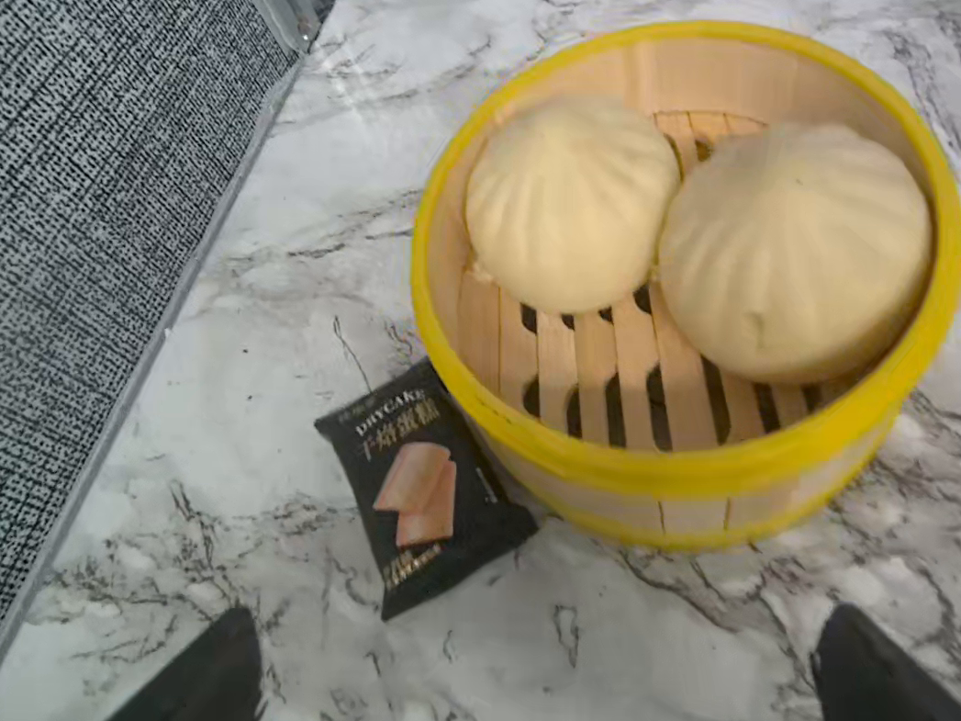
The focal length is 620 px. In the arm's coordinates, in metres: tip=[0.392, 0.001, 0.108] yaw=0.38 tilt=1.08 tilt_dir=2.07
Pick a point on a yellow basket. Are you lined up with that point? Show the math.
Yellow basket: pixel (674, 480)
Spot straight below the gripper: (602, 695)
Gap right in the picture ≈ 0.027 m
Gap up in the picture ≈ 0.037 m
Picture right, in the arm's axes = (cos(yaw), sin(yaw)) = (cos(0.38), sin(0.38)) = (0.929, 0.371)
Picture up, in the arm's axes = (-sin(yaw), cos(yaw)) = (-0.371, 0.929)
Move = gap right × picture right + gap up × picture up = 0.027 × (0.929, 0.371) + 0.037 × (-0.371, 0.929) = (0.011, 0.044) m
New position = tip + move = (0.392, 0.001) + (0.011, 0.044) = (0.403, 0.045) m
Distance to move = √(0.011² + 0.044²) = 0.045 m
Lined up (within 0.02 m)? 0.045 ≥ 0.02, so no
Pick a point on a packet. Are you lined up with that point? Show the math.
Packet: pixel (426, 490)
Spot straight below the gripper: (602, 695)
Gap right in the picture ≈ -0.051 m
Gap up in the picture ≈ 0.055 m
Picture right, in the arm's axes = (cos(yaw), sin(yaw)) = (cos(0.38), sin(0.38)) = (0.929, 0.371)
Picture up, in the arm's axes = (-sin(yaw), cos(yaw)) = (-0.371, 0.929)
Move = gap right × picture right + gap up × picture up = -0.051 × (0.929, 0.371) + 0.055 × (-0.371, 0.929) = (-0.068, 0.032) m
New position = tip + move = (0.392, 0.001) + (-0.068, 0.032) = (0.324, 0.033) m
Distance to move = √((-0.068)² + 0.032²) = 0.075 m
Lined up (within 0.02 m)? 0.075 ≥ 0.02, so no
